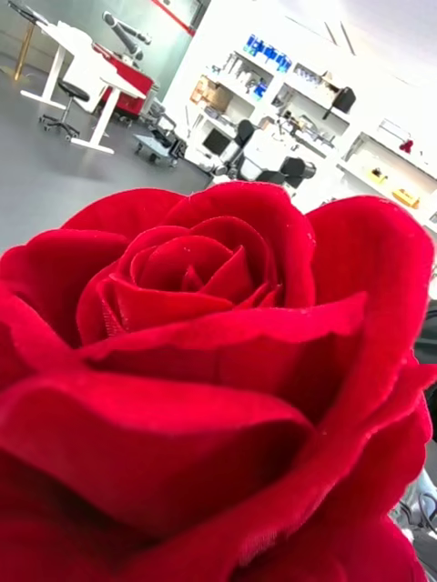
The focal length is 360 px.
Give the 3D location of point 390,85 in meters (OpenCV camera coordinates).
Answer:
(2.244, -2.664, 4.568)

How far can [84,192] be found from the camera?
3.222 metres

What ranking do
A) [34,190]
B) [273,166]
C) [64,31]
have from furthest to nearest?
[64,31] → [34,190] → [273,166]

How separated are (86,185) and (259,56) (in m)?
3.346

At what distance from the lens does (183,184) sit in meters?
4.893

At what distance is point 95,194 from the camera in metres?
3.311

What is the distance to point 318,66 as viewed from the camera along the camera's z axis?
4.804 m

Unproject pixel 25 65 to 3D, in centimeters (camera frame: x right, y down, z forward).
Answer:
(-253.2, -300.1, 466.8)

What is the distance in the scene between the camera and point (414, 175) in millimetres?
4645

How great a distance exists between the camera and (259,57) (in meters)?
4.977

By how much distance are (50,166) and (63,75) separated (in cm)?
196.1

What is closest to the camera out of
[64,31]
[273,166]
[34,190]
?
[273,166]

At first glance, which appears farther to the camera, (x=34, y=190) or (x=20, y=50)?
(x=20, y=50)

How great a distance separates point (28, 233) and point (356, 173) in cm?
429.8

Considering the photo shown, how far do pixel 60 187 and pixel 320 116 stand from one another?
3.681 meters

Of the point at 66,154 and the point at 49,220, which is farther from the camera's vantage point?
the point at 66,154

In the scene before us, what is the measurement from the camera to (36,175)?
300.5 centimetres

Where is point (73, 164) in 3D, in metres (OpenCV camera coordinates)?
(-1.434, -1.277, 3.554)

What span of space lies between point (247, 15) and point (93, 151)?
3048 mm

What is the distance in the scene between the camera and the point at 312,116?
16.258 feet

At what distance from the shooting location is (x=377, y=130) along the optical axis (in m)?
4.684

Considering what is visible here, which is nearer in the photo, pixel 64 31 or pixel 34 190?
pixel 34 190

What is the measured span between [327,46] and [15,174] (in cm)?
432.1
